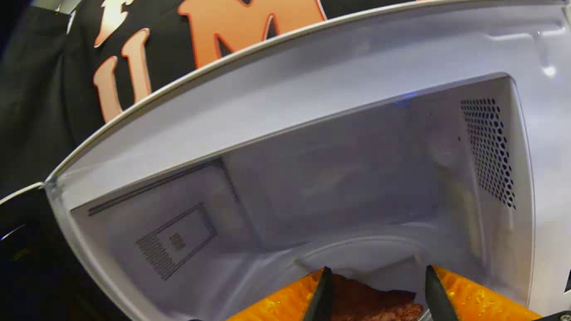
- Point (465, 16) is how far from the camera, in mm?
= 53
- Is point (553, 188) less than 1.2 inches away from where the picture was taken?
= Nope.
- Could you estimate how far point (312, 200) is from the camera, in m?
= 0.339
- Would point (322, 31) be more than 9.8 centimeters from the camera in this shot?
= Nope.
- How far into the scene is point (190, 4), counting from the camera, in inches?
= 20.5
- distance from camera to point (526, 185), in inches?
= 2.6
